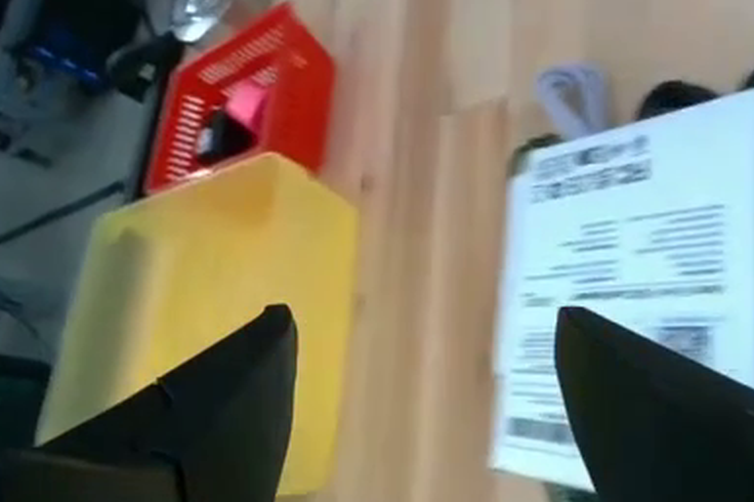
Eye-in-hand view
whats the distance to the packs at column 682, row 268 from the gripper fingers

Roughly 102 millimetres.

